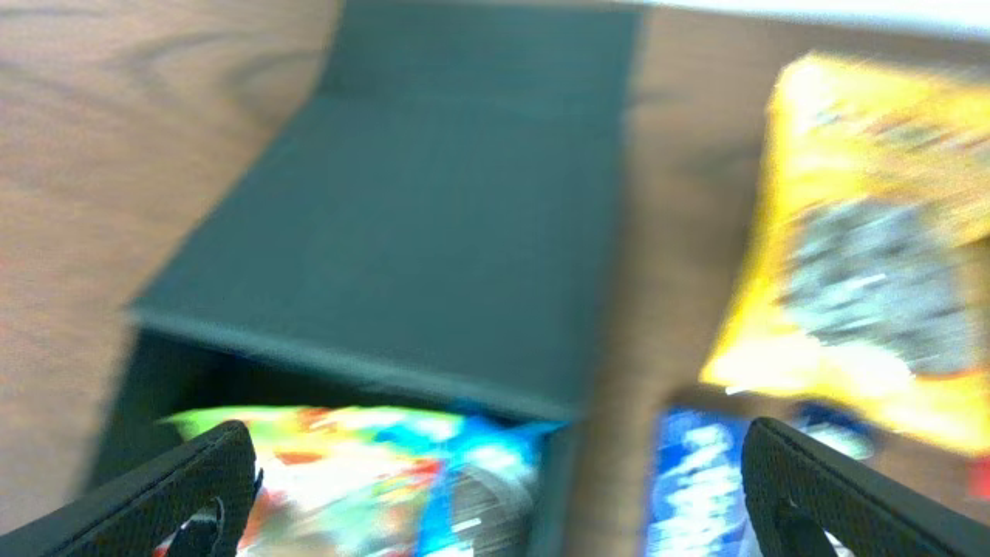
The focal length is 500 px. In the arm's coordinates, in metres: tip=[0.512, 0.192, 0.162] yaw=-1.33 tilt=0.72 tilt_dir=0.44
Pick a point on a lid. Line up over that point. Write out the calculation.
Lid: at (393, 263)
Going straight down, the gripper lands at: (540, 436)
Error right in the image ≈ -0.062 m
Error up in the image ≈ 0.074 m
Image right, in the arm's axes = (cos(yaw), sin(yaw)) = (cos(-1.33), sin(-1.33)) = (0.238, -0.971)
Image up, in the arm's axes = (-sin(yaw), cos(yaw)) = (0.971, 0.238)
Move = error right × image right + error up × image up = -0.062 × (0.238, -0.971) + 0.074 × (0.971, 0.238) = (0.057, 0.078) m
Goal = tip + move = (0.512, 0.192) + (0.057, 0.078) = (0.569, 0.270) m
Length of the move = √(0.057² + 0.078²) = 0.097 m
Lined up already (within 0.02 m)? 0.097 ≥ 0.02, so no
